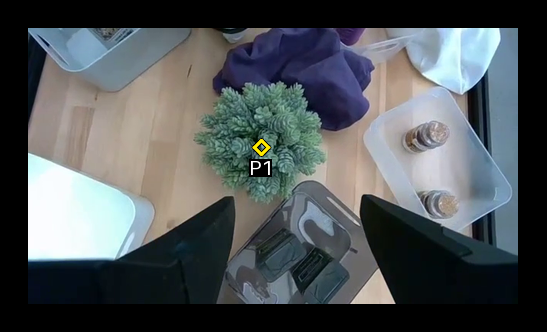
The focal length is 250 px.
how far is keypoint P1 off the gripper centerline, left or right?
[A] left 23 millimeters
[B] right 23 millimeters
[A] left 23 millimeters
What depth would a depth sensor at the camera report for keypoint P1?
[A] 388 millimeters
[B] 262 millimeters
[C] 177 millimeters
[B] 262 millimeters
